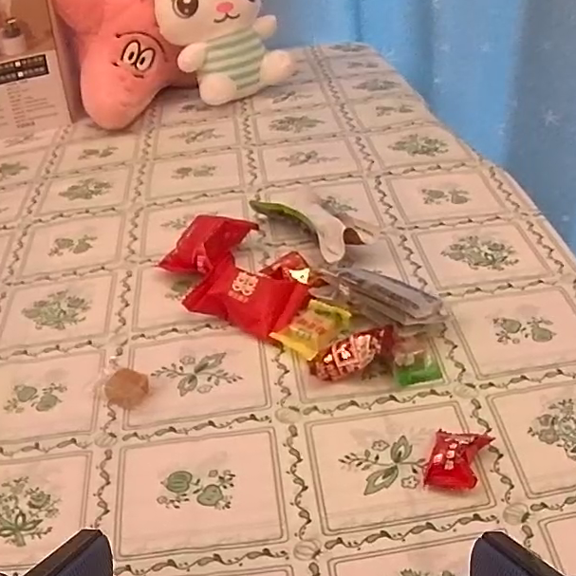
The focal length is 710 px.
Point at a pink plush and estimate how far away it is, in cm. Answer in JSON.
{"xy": [126, 56], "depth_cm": 72.0}
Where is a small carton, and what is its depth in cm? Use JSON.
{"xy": [5, 47], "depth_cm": 69.3}
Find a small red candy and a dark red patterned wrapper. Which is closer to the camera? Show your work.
Small red candy: at (257, 305), depth ≈ 44.3 cm
Dark red patterned wrapper: at (447, 468), depth ≈ 33.9 cm
Compare the depths: 33.9 < 44.3
Closer to the camera: dark red patterned wrapper
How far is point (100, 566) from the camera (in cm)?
11.8
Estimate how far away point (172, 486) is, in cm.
36.3
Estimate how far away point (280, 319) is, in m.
0.447
